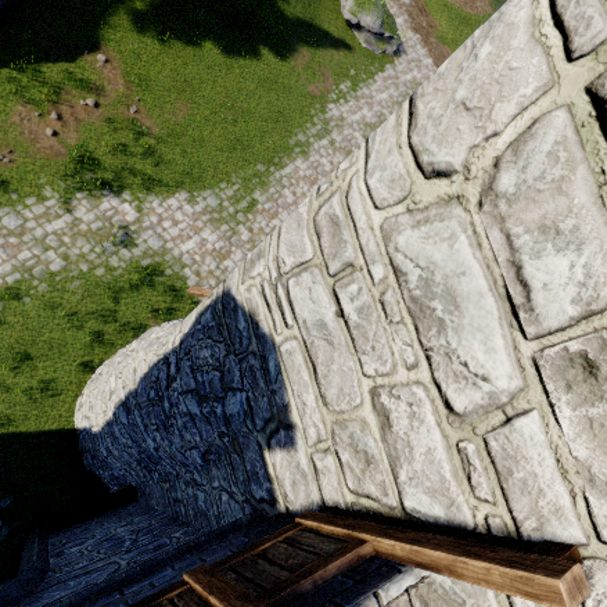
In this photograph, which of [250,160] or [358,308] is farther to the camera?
[250,160]

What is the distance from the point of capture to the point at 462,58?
221 centimetres

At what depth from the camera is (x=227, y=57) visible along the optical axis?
18.1 meters

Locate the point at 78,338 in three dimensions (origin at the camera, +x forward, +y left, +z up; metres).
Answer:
(12.30, 6.33, -0.99)

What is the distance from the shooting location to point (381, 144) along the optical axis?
8.85 feet

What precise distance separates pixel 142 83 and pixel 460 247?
16.8 m

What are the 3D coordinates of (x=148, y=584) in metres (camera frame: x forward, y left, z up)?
(3.90, 1.38, -2.50)

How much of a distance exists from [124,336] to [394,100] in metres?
17.9

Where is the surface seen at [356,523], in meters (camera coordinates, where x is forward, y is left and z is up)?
(3.06, -0.36, -1.52)

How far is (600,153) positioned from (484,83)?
62 cm

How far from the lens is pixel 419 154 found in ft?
7.91

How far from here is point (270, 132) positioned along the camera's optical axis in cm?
1808

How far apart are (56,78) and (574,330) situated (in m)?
17.0

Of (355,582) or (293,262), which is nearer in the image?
(355,582)

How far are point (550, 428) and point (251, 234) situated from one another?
1477 cm

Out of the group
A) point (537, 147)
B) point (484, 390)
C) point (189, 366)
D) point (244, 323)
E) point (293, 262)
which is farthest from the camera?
point (189, 366)

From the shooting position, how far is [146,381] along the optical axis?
7187 millimetres

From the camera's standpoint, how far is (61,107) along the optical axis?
46.1 ft

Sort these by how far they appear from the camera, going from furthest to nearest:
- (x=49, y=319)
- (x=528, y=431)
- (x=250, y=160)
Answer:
(x=250, y=160)
(x=49, y=319)
(x=528, y=431)

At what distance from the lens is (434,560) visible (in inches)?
91.3

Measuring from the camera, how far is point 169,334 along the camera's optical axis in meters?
7.17

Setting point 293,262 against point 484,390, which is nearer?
point 484,390

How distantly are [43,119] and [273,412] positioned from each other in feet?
45.5
